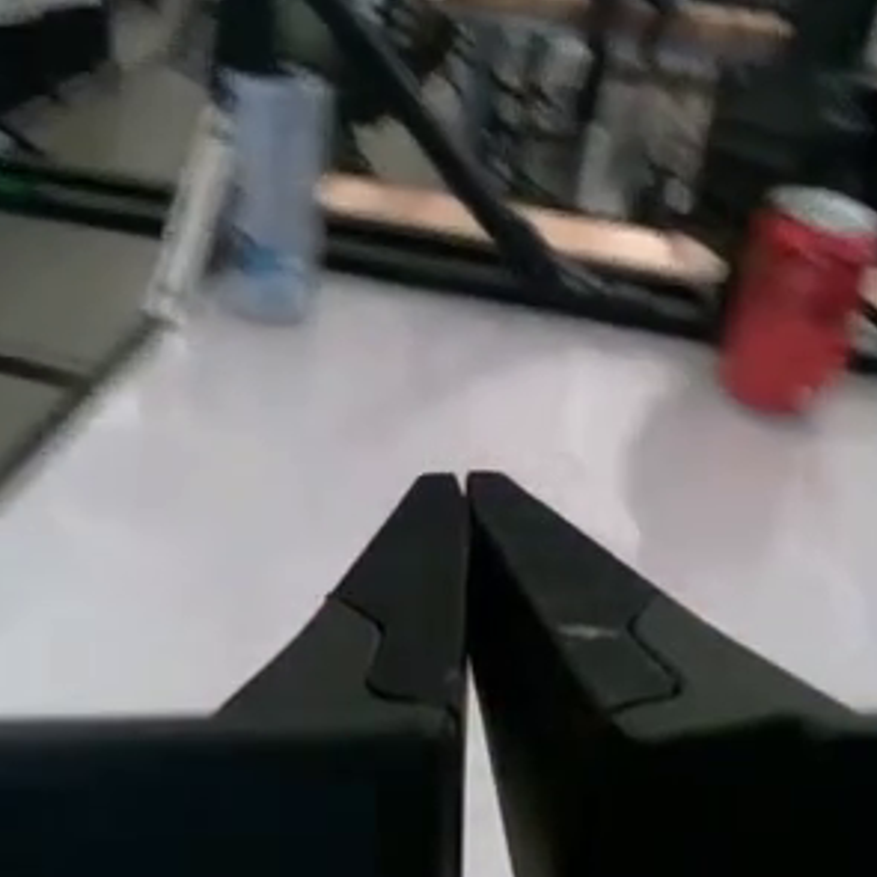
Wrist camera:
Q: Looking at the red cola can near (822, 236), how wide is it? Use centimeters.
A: Maybe 6.6 centimeters.
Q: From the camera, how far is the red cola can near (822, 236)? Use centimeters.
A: Estimated at 52.2 centimeters.
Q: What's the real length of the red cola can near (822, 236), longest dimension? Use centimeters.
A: It's 13.5 centimeters long.
